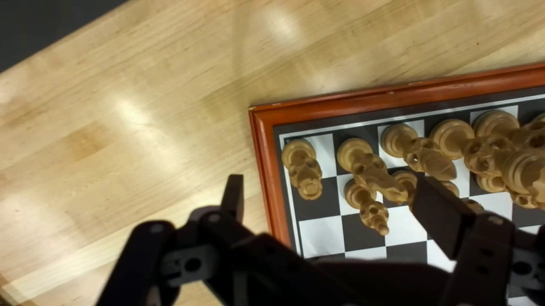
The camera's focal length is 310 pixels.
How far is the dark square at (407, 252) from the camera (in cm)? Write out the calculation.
Actual size ≈ 3.9 cm
Endpoints: (386, 253), (426, 252)
Apparent size = √((426 − 386)² + (253 − 252)²) = 40 px
Depth = focal length × actual size ÷ apparent size = 310 × 3.9 ÷ 40 = 30.2 cm
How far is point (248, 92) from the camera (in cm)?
28.4
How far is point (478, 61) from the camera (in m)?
0.279
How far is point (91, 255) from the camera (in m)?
0.328
